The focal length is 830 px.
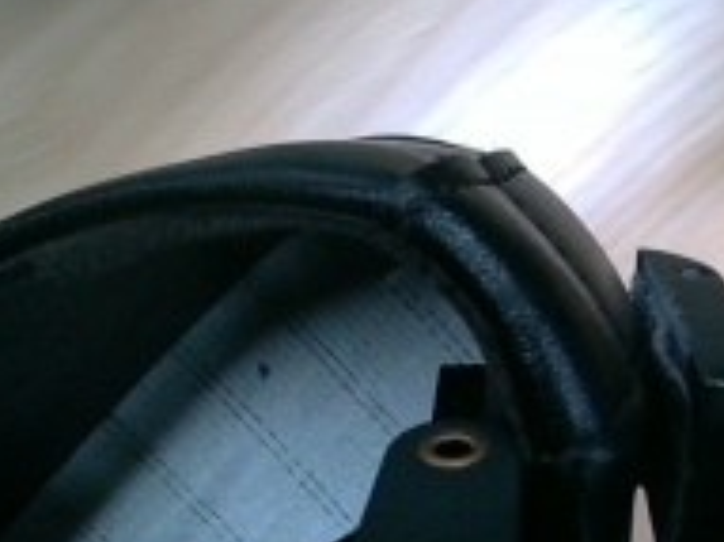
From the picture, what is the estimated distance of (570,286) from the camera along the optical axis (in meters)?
0.084

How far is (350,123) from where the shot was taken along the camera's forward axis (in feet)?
0.699

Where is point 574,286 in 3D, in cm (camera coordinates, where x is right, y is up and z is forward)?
(2.3, -0.2, 8.5)

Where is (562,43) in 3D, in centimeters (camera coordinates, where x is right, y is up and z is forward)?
(5.3, 6.0, 21.2)

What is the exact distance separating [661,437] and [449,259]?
0.029 m

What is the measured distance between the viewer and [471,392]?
9.4 cm

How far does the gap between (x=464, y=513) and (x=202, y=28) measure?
18.2 cm

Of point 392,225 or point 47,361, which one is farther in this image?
point 47,361

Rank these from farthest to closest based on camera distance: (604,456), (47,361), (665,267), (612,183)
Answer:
(612,183) → (47,361) → (665,267) → (604,456)

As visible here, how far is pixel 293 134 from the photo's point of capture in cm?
21.4

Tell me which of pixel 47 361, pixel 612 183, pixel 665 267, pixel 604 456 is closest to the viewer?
pixel 604 456

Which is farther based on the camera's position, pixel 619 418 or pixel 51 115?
pixel 51 115

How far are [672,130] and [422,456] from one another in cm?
15.7

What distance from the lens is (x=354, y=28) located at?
21.9 centimetres

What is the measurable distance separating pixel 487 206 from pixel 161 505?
13.0cm

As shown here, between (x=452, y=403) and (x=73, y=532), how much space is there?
13.2 cm

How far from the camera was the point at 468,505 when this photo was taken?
68 mm

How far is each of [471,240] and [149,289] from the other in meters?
0.099

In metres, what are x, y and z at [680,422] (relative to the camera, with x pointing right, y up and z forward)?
(0.031, -0.015, 0.076)

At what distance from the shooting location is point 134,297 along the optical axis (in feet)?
0.554

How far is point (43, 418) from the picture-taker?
18.2 cm

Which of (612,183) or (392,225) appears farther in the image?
(612,183)

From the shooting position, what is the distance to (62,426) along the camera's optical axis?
18.6cm
